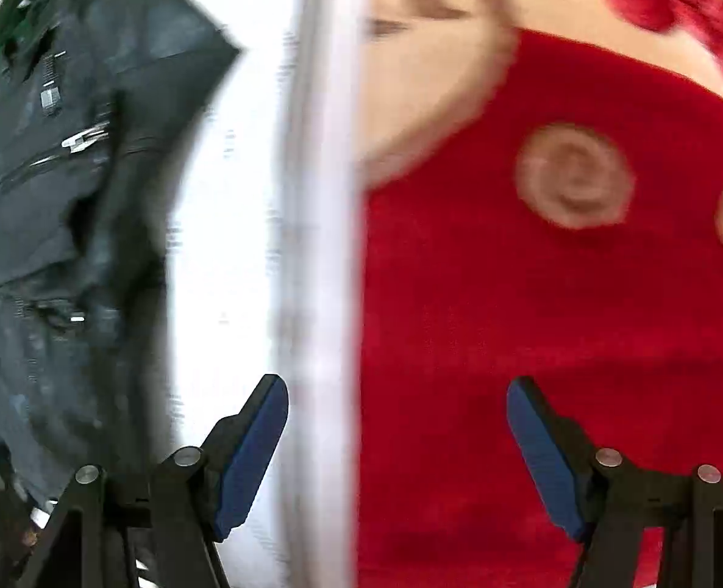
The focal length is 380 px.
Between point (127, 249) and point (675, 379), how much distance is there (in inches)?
14.74

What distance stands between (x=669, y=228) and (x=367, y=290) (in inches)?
7.68

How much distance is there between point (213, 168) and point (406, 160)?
0.408ft

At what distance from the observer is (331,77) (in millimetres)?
203

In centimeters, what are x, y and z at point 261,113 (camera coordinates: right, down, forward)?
(-6.6, -11.3, 21.3)

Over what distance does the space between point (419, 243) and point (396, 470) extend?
0.451 ft

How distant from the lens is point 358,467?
218 millimetres

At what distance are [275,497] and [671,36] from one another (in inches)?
17.46

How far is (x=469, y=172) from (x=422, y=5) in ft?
0.41

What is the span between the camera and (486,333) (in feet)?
0.66

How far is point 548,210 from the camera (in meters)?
0.19

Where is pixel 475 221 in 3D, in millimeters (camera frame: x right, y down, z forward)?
(63, -40, 199)

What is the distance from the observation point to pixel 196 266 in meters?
0.23

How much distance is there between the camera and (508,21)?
0.18m

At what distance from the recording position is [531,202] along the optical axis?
7.57 inches

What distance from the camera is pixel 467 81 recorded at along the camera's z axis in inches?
7.59

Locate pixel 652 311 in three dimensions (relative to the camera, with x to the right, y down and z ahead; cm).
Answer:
(17.8, 1.3, 18.0)

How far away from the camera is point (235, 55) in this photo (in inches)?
8.30
